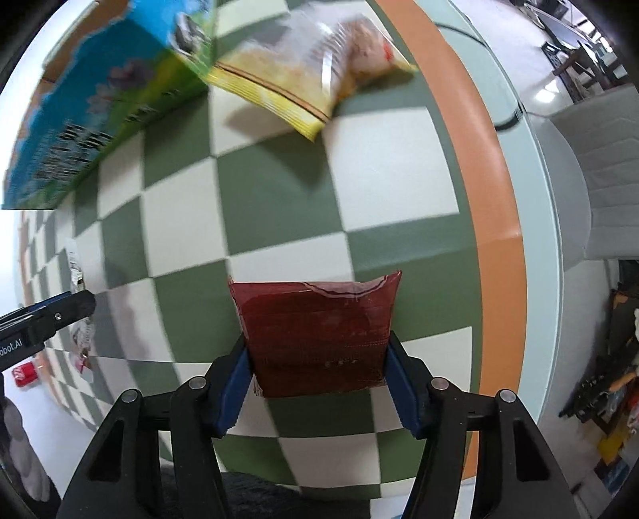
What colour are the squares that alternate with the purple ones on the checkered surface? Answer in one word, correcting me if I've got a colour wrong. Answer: Green-and-white
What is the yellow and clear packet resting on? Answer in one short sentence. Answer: It is resting on the checkered surface.
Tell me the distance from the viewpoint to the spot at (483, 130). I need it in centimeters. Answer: 12.6
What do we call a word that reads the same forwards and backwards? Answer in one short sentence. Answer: It is called a palindrome.
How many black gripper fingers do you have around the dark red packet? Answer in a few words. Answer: Two gripper fingers.
